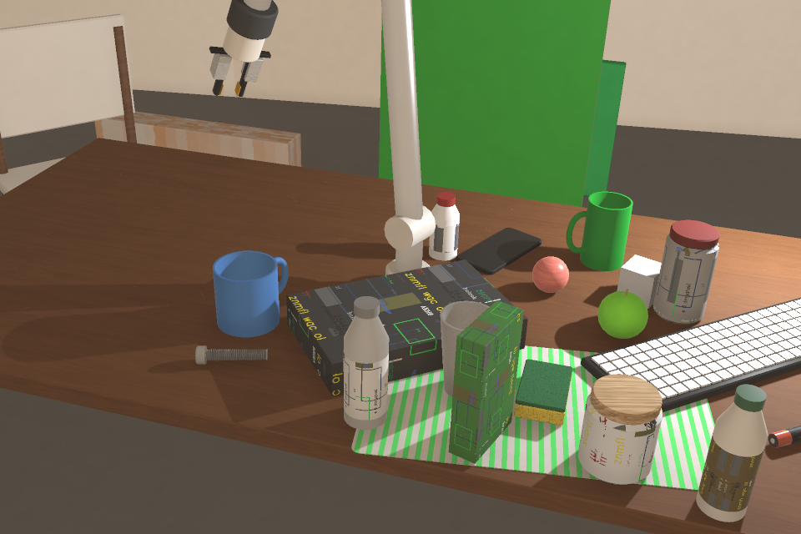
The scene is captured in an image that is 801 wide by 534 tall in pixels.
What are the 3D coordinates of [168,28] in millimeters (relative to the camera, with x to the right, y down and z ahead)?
(-1151, -1184, 4427)

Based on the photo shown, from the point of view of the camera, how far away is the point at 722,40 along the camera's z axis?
409.3 cm

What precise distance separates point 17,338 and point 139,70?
357.7 cm

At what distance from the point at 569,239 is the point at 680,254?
217 millimetres

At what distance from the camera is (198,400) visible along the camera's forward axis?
113.6 centimetres

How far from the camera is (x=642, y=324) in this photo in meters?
1.26

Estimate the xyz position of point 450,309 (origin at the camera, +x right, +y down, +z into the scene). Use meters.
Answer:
(0.065, 0.055, 1.144)

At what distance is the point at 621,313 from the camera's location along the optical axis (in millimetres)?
1253

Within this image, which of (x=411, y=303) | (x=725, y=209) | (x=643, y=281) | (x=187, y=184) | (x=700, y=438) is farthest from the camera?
(x=725, y=209)

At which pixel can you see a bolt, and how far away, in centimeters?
(228,355), 119.9 centimeters

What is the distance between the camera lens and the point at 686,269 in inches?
50.38

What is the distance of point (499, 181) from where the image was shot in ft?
9.70

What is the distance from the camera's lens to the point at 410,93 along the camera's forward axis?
4.100 feet

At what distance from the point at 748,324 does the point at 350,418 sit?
0.62m

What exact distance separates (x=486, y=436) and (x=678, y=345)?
361 millimetres

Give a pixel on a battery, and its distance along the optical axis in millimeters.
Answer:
[785, 437], 1081 millimeters

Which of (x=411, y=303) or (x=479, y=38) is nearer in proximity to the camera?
(x=411, y=303)

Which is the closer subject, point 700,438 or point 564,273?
point 700,438

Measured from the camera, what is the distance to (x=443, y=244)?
1.47 metres
